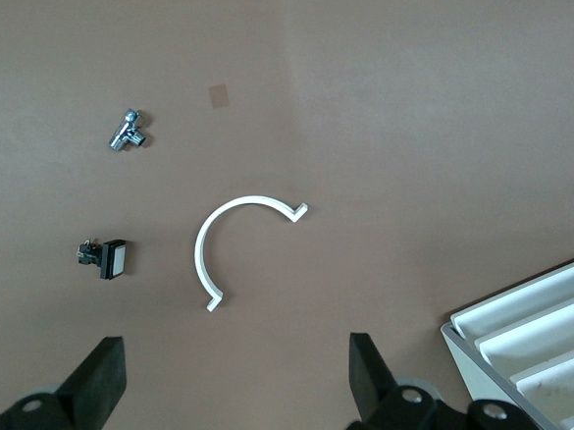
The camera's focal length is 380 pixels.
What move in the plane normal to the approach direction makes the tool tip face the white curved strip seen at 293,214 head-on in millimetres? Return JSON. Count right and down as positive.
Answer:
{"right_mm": 51, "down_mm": -10}
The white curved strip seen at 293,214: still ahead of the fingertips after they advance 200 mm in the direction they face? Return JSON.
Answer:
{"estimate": true}
